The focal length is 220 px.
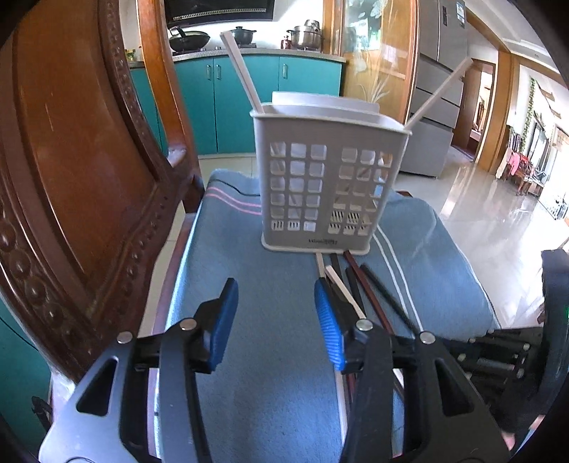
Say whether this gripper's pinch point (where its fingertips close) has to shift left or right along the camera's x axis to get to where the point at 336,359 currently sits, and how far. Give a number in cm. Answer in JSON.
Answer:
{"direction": "right", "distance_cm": 2.3}

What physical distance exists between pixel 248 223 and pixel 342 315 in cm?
21.6

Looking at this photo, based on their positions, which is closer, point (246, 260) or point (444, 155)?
point (246, 260)

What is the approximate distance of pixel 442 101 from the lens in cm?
109.3

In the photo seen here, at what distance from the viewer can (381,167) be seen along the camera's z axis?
176 millimetres

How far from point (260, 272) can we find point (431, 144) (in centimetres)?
185.4

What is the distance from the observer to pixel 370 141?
162mm

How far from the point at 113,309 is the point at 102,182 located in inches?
3.17

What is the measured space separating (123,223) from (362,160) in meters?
0.20

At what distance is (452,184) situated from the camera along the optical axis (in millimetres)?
1580

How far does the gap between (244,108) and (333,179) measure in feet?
4.45

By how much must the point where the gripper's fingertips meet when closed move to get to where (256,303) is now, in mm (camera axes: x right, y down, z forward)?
(-18, 35, 69)

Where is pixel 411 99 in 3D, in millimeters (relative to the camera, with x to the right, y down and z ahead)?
(555, -531, 645)

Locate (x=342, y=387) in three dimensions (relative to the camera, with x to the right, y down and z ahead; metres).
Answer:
(0.053, 0.126, 0.135)

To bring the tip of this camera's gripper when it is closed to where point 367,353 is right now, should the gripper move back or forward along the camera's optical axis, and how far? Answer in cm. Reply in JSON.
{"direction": "back", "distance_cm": 7.0}

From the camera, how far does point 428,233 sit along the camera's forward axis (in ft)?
0.85

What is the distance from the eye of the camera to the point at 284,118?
0.517 ft

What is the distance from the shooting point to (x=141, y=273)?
0.13m

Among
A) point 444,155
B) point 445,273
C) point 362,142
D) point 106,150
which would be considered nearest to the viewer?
point 106,150

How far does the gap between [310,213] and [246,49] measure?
1.38 metres

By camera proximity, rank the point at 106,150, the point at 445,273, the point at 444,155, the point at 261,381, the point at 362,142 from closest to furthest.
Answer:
the point at 106,150 → the point at 261,381 → the point at 362,142 → the point at 445,273 → the point at 444,155

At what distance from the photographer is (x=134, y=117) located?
14.0cm

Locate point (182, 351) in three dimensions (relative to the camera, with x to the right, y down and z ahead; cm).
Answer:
(-3.1, 4.1, 6.1)

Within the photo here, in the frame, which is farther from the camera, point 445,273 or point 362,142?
point 445,273

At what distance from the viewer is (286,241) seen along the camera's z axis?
9.80 inches

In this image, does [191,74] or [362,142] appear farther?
[191,74]

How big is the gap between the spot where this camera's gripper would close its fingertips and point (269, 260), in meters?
0.11
